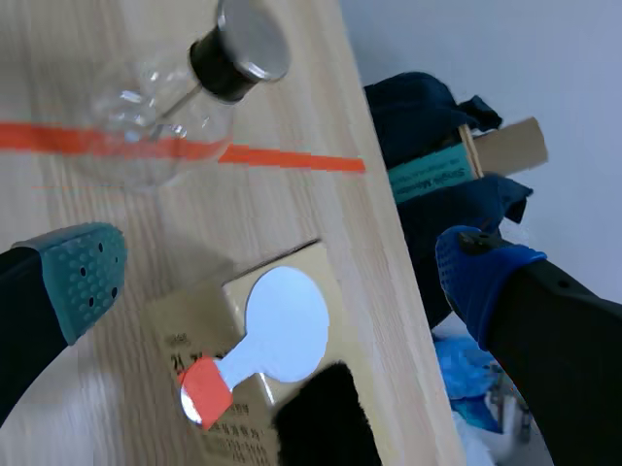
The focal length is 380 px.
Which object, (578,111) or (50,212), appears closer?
(50,212)

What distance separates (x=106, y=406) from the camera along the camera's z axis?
0.25 m

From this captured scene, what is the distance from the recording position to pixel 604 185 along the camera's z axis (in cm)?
107.8

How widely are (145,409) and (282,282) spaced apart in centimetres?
13.5

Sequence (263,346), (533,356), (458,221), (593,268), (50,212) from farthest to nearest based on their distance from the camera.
(593,268) > (458,221) > (50,212) > (263,346) > (533,356)

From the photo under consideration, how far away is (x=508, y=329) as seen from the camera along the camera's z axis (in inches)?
3.37

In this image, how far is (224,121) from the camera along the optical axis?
0.26m

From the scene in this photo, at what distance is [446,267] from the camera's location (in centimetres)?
11.0

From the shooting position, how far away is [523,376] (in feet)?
0.27

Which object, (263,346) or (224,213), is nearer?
(263,346)

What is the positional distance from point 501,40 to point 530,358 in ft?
3.40

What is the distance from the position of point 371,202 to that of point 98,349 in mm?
393

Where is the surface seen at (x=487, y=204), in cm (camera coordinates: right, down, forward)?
(27.0, -4.2, 60.2)

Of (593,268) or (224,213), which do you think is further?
(593,268)

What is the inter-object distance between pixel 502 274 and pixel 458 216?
56.0 cm

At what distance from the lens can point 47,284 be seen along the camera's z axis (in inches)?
3.28

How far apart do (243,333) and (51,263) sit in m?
0.14

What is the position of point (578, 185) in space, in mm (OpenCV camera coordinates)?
(768, -132, 1103)

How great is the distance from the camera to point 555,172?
1.10 meters

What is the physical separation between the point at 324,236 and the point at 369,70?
771 mm

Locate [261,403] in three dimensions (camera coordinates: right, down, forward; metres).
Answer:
(-0.032, 0.101, 0.220)

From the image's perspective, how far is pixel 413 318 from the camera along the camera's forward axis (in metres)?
0.54

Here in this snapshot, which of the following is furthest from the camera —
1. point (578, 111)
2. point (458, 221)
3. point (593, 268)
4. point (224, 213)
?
point (593, 268)
